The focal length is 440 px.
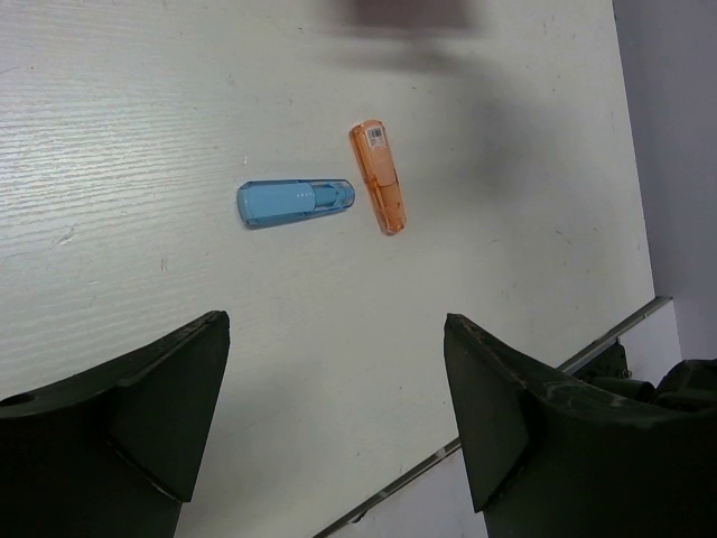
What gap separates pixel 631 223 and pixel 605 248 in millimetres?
86

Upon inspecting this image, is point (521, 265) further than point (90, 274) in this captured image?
Yes

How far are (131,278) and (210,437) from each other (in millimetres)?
103

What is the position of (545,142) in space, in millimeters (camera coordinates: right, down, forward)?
(213, -143, 478)

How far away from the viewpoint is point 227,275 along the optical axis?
269 millimetres

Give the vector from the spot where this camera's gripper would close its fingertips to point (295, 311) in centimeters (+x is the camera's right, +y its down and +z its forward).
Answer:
(-3.1, 0.8, 14.5)

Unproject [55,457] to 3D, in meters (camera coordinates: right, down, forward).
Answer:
(-0.043, 0.027, 0.063)

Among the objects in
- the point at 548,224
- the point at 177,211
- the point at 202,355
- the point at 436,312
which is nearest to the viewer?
the point at 202,355

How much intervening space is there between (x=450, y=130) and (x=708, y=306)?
52.6 cm

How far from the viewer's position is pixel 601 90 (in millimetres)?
559

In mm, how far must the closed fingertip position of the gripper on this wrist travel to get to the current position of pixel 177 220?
148

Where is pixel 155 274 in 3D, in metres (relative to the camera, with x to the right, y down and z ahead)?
(-0.109, 0.000, 0.245)

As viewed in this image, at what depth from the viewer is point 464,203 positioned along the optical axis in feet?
1.304

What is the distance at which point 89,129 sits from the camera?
0.228 metres

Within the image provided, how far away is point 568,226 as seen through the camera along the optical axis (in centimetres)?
50.1

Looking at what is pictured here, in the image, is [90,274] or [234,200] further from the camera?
[234,200]

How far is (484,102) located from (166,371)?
0.408 meters

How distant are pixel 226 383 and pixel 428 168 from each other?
23.5 centimetres

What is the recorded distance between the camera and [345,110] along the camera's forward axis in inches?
12.77

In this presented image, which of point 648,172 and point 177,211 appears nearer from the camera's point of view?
point 177,211

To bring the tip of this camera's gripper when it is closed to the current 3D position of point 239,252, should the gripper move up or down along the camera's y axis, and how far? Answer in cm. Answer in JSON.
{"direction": "up", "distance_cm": 3.0}

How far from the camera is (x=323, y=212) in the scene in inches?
11.98

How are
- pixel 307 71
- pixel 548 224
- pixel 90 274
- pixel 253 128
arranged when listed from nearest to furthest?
1. pixel 90 274
2. pixel 253 128
3. pixel 307 71
4. pixel 548 224

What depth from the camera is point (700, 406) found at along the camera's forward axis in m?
0.375

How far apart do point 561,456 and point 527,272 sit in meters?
0.413

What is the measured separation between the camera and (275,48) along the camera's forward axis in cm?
29.2

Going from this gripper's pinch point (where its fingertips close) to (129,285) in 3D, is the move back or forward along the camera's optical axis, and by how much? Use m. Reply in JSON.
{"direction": "forward", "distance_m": 0.088}
